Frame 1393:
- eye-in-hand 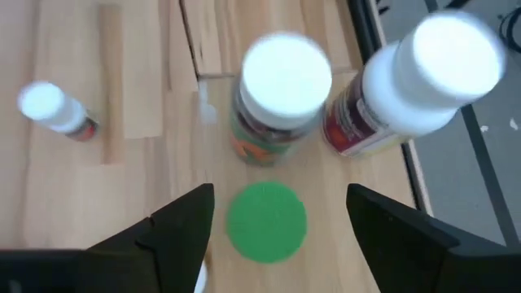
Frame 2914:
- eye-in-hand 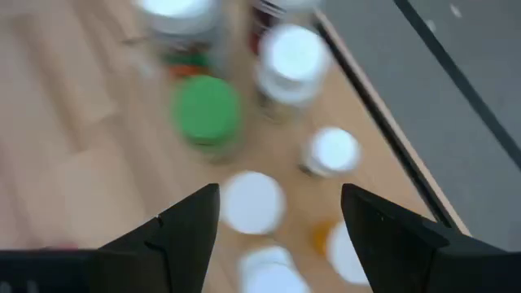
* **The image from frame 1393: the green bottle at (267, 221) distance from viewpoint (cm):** 14.0
